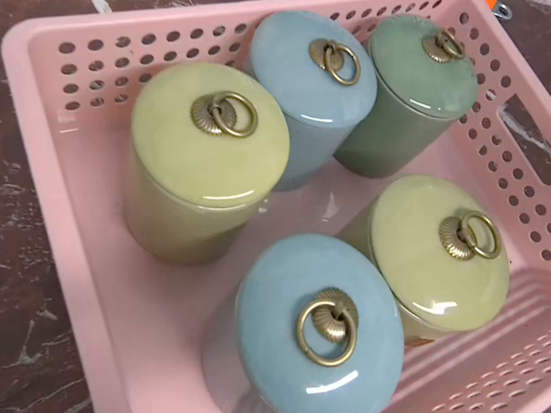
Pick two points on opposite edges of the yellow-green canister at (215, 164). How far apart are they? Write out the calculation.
True span ~ 7.2 cm
Edges: (129, 154), (281, 173)
Apparent span = sqrt((281 - 129)**2 + (173 - 154)**2) = 153 px
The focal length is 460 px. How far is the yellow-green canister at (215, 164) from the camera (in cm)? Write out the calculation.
Distance = focal length * true span / apparent span = 460 * 7.2 / 153 = 21.6 cm
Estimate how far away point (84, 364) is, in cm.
16.8
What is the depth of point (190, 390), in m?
0.251
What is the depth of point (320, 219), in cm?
32.5
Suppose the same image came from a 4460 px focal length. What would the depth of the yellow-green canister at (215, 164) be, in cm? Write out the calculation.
Distance = focal length * true span / apparent span = 4460 * 7.2 / 153 = 209.9 cm
